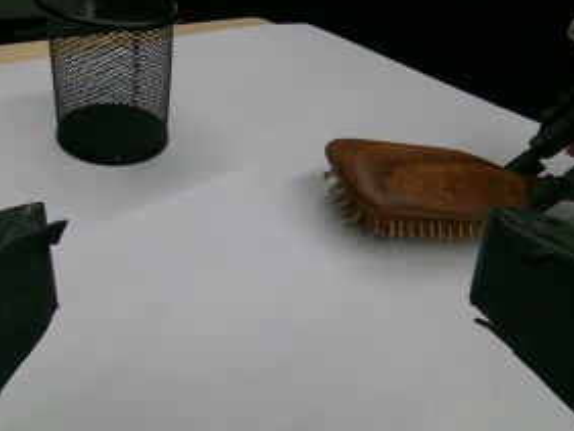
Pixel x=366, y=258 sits 0.29 metres from the camera.
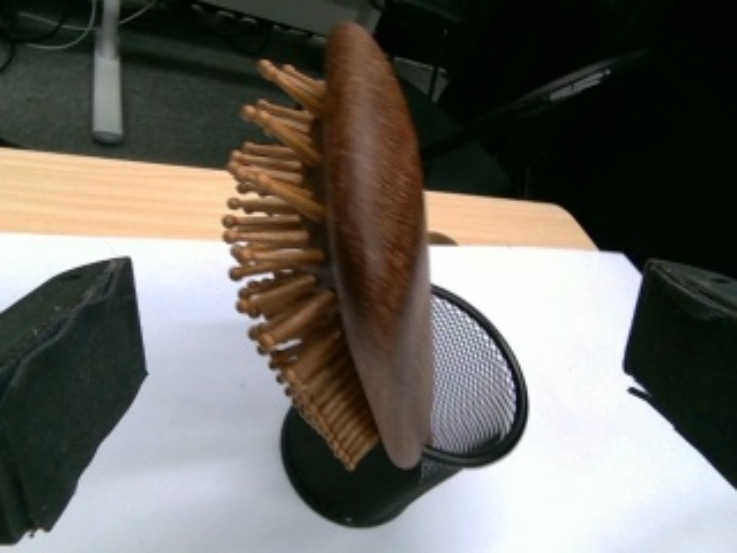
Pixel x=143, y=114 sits 1.39 metres from the camera.
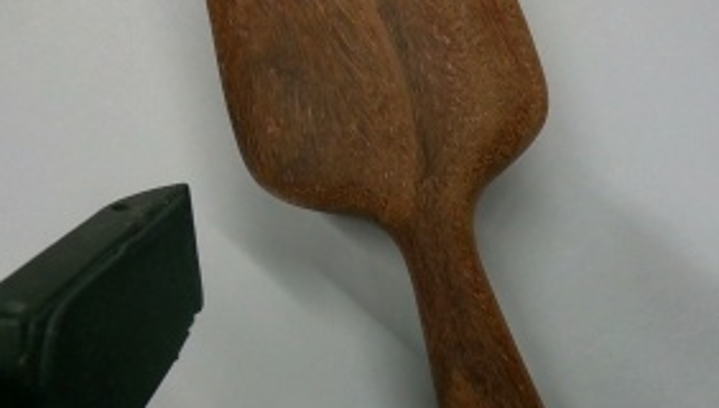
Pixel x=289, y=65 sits 0.14 metres from the camera.
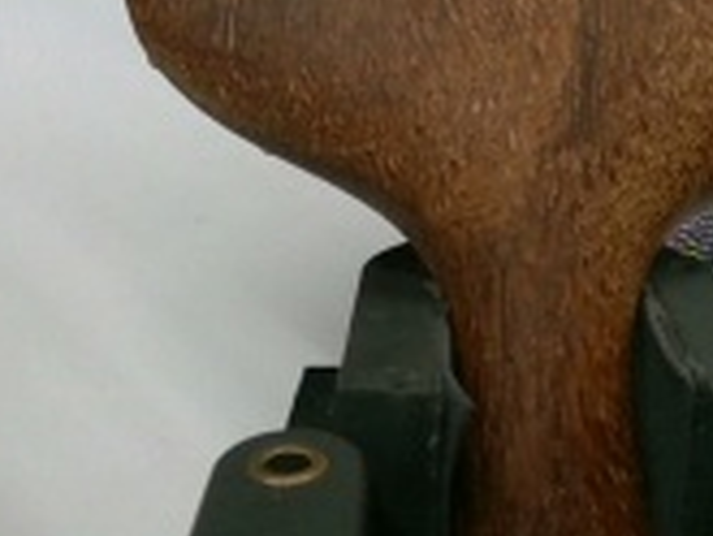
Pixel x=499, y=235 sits 0.08 metres from the camera.
